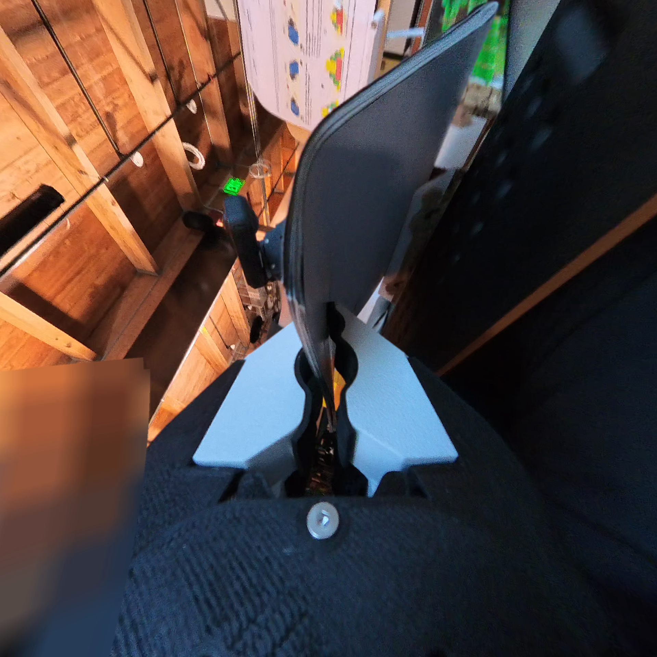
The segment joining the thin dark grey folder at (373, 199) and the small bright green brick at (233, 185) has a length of 509 centimeters.
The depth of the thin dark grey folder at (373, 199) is 13 centimeters.
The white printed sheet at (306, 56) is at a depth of 58 centimeters.
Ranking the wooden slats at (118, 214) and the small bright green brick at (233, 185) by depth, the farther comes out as the small bright green brick.
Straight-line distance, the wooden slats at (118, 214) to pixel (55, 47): 122 centimeters.
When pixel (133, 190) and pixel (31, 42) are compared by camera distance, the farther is pixel (133, 190).
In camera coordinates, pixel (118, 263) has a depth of 325 centimeters.
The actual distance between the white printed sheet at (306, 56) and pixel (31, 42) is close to 299 centimeters.
